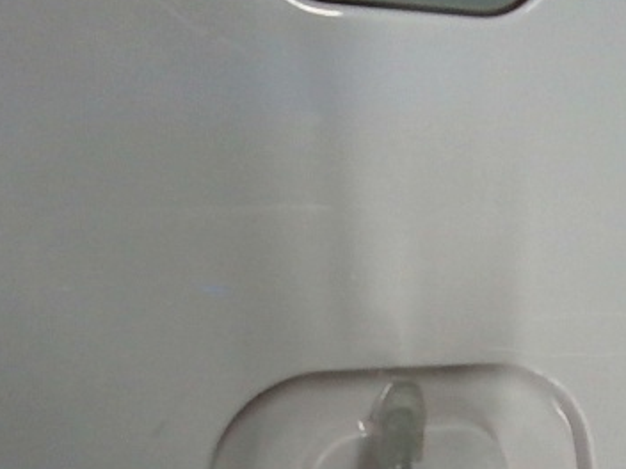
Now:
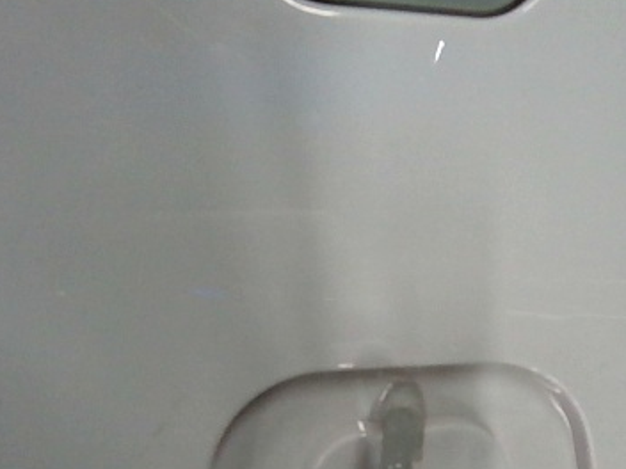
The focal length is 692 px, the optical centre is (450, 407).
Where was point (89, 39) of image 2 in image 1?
[12, 55]
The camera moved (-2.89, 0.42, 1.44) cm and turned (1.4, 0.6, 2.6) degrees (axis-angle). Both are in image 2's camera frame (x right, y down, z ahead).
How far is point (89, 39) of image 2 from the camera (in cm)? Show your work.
Same point in image 1: (12, 55)
Lens distortion: small
Without the rotation = (12, 55) rotated by (-1.4, -0.6, -2.6) degrees = (-8, 94)
Shift in x = -8 - 89 = -97 px
Pixels from centre = -8 - 450 = -458 px
Depth = (focal length * move right - pixels from centre * move ahead) / shift = (692 * (-2.89) - (-458) * 1.44) / (-97) = (-1999.88 - (-659.52)) / (-97) = -1340.36 / (-97) = 13.8 cm
